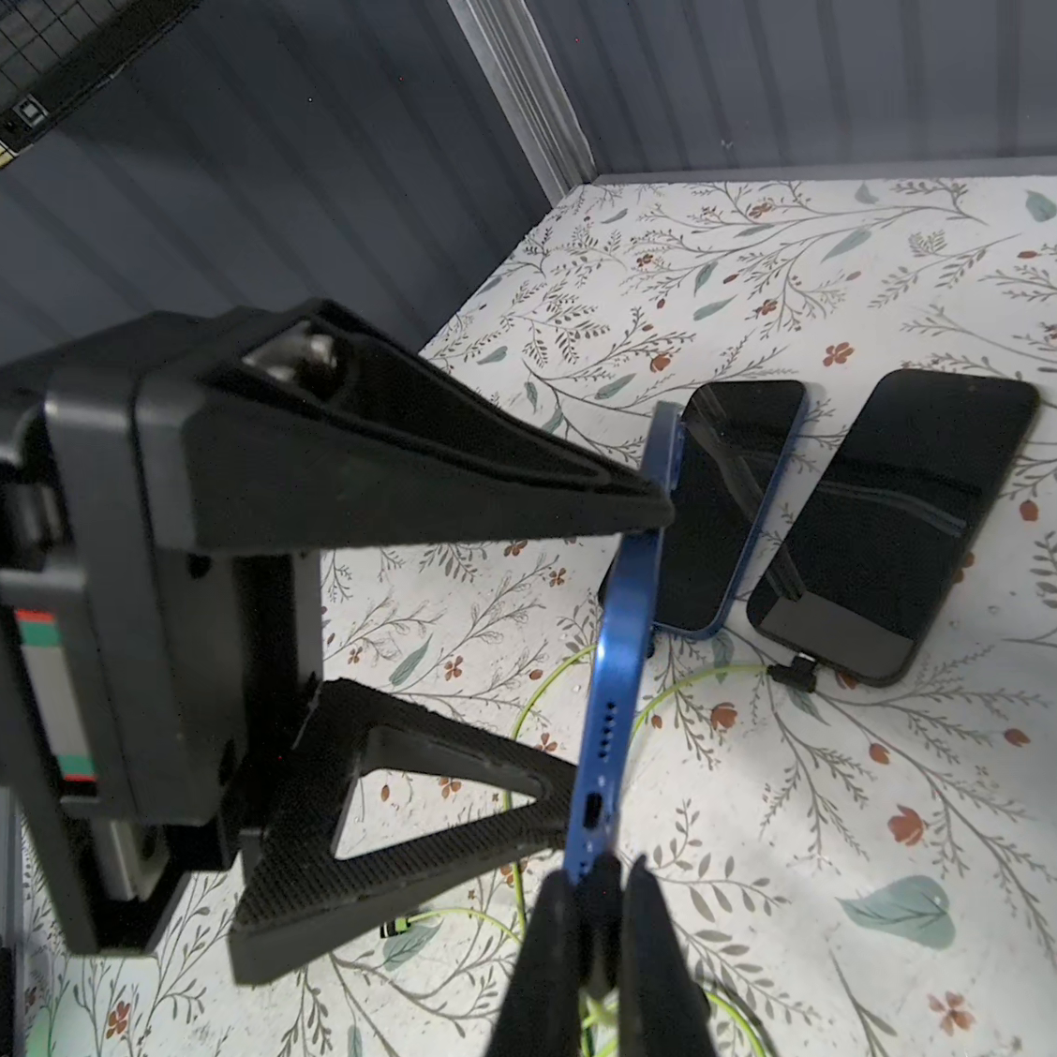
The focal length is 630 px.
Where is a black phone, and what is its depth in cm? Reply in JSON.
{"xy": [857, 579], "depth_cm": 26.7}
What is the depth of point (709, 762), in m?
0.259
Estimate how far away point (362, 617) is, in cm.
41.3
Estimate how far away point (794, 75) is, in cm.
45.8
